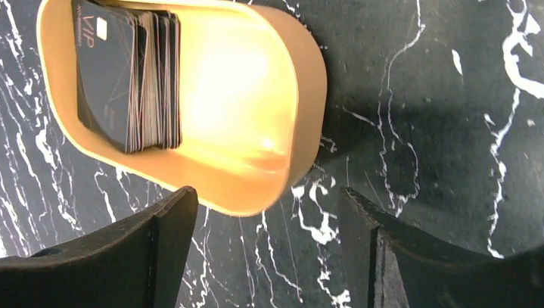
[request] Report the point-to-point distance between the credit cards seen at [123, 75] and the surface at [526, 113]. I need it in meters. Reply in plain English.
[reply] Roughly 0.206 metres in a straight line.
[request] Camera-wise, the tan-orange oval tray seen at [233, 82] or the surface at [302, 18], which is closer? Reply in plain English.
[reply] The nearer one is the surface at [302, 18].
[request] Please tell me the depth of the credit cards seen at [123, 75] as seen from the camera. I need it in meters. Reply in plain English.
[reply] It's 0.197 metres away.
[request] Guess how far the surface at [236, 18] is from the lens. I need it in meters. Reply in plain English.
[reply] That's 0.179 metres.
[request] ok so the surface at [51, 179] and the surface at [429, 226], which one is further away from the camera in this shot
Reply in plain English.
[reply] The more distant is the surface at [51, 179].
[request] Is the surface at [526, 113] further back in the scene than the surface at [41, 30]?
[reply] no
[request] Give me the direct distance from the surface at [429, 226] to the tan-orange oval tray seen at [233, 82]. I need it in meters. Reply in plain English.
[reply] Around 0.133 metres, point to point.
